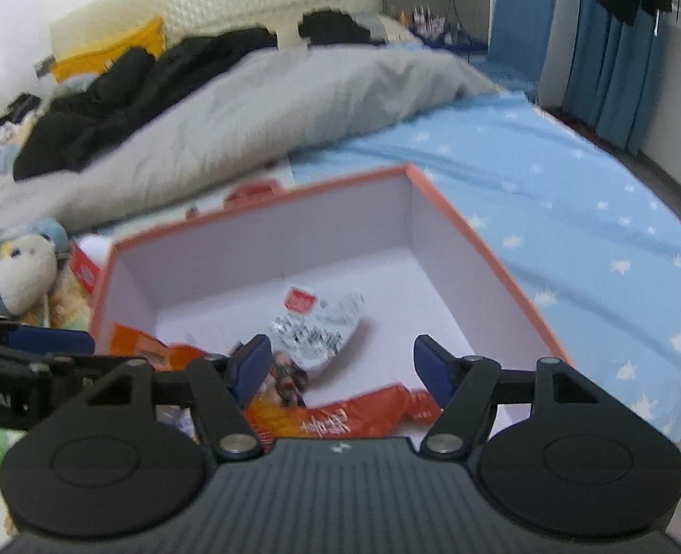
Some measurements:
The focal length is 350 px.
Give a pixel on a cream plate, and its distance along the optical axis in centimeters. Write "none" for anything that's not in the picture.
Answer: none
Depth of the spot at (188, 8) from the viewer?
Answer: about 123.9 centimetres
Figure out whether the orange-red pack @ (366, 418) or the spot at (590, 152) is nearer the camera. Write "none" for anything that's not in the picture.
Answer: the orange-red pack @ (366, 418)
